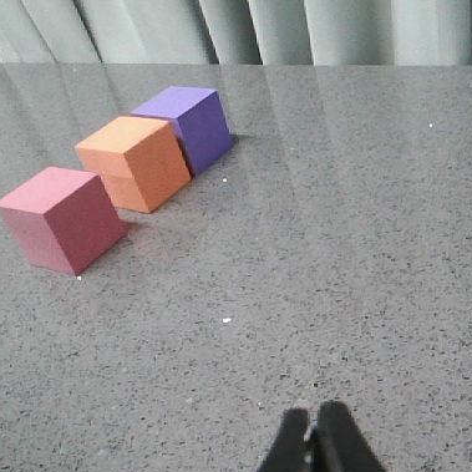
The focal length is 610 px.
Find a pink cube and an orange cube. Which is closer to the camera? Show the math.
Pink cube: at (61, 218), depth ≈ 46.6 cm
Orange cube: at (133, 152), depth ≈ 51.7 cm
Depths: 46.6 < 51.7
Closer: pink cube
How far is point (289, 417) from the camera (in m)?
0.106
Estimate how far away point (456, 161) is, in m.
0.517
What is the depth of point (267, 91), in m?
0.714
